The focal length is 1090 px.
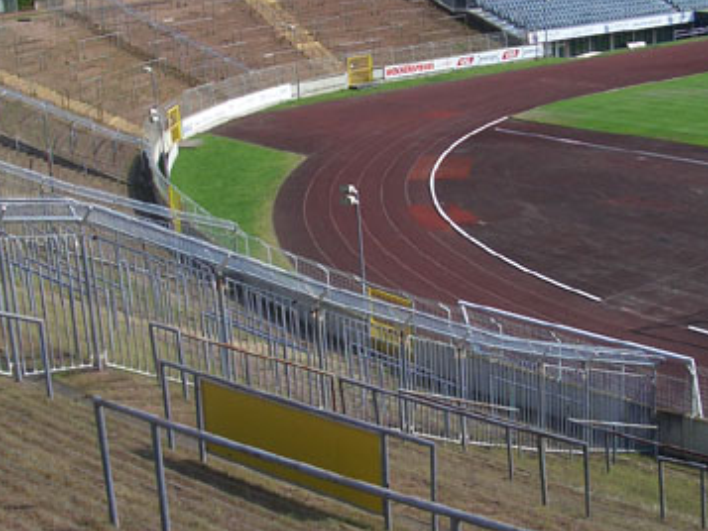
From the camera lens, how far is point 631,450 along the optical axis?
1826cm

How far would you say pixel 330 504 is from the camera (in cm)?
978

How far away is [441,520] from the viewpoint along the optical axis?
999 cm

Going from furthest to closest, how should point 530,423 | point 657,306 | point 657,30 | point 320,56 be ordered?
1. point 657,30
2. point 320,56
3. point 657,306
4. point 530,423

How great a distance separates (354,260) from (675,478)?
14896mm

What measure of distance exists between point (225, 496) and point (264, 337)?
766cm

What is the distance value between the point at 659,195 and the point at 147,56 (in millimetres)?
28021

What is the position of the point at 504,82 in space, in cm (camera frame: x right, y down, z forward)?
(821, -999, 5856)

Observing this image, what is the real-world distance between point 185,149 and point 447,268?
18.5 metres

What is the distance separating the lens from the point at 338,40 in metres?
62.3

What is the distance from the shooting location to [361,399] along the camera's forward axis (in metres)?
16.1

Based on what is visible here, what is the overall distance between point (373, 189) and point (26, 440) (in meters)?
27.8

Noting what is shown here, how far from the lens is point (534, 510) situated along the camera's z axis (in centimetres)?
1177

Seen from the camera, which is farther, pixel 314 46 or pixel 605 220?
pixel 314 46

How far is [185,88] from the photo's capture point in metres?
51.5

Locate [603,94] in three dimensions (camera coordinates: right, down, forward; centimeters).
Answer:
(1256, -862, 5388)

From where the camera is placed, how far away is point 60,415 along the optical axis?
11749mm

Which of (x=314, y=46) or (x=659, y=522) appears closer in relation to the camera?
(x=659, y=522)

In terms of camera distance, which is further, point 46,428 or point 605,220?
point 605,220

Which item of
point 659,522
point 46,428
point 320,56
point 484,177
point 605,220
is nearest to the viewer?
point 46,428

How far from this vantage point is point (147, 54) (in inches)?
2086

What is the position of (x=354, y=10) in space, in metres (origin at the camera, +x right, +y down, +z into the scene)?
(0.00, -15.62, 66.18)

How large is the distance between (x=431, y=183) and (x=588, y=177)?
549 centimetres
